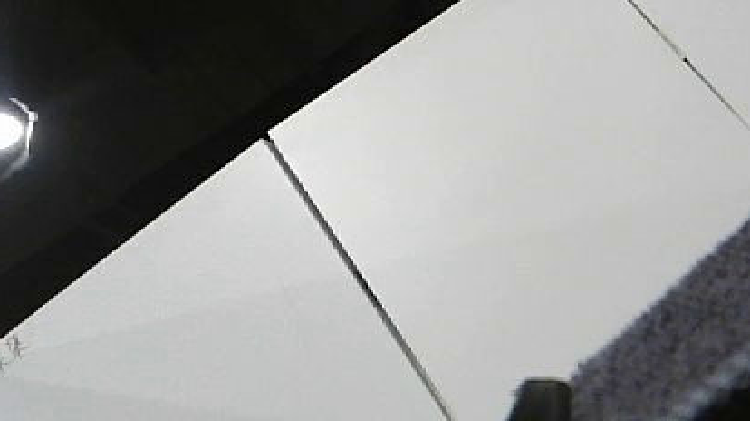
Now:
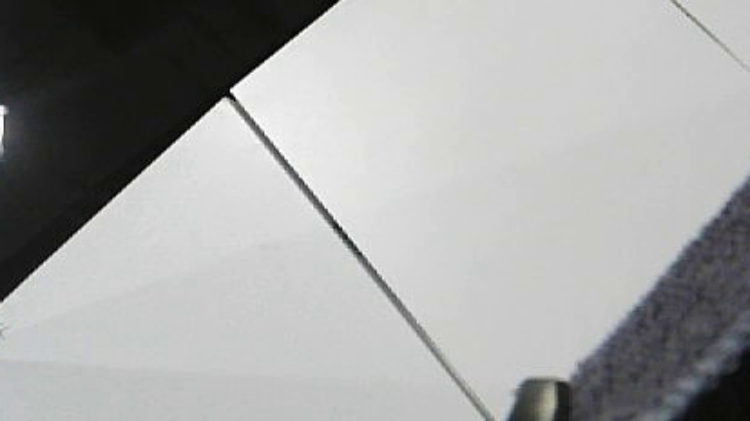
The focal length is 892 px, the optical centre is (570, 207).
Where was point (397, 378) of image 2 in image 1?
out of view
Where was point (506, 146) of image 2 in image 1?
[531, 210]
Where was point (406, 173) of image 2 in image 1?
[432, 228]
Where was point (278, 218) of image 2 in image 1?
[302, 262]
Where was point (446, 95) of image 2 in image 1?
[477, 155]
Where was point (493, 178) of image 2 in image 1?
[516, 241]
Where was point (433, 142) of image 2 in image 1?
[461, 200]
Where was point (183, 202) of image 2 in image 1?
[211, 237]
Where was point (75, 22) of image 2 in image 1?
[112, 36]
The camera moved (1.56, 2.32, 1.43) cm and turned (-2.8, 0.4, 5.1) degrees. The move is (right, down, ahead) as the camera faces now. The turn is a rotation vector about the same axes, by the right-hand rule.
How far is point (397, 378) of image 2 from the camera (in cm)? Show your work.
Match in image 1: out of view, so can't triangulate
Depth ≈ 78.7 cm
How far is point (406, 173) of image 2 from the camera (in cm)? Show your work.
Match in image 1: (432, 228)
Lens distortion: small
With the camera's turn undone = (432, 228) rotated by (2.8, -0.4, -5.1) degrees = (426, 197)
Parallax in y = 197 - 173 = 24 px
Pixels from centre = 197 - 207 = -10 px
Depth = (focal length × move down - pixels from centre × move ahead) / parallax = (892 × 2.32 - (-10) × 1.43) / 24 = (2069.44 - (-14.3)) / 24 = 2083.74 / 24 = 86.8 cm
